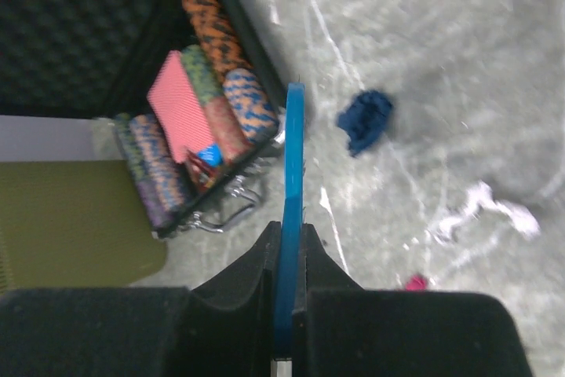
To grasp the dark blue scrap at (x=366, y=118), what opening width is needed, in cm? 4.7 cm
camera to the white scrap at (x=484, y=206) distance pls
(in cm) 25.7 cm
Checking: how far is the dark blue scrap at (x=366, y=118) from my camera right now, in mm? 287 mm
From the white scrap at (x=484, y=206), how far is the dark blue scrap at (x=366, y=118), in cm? 11.6 cm
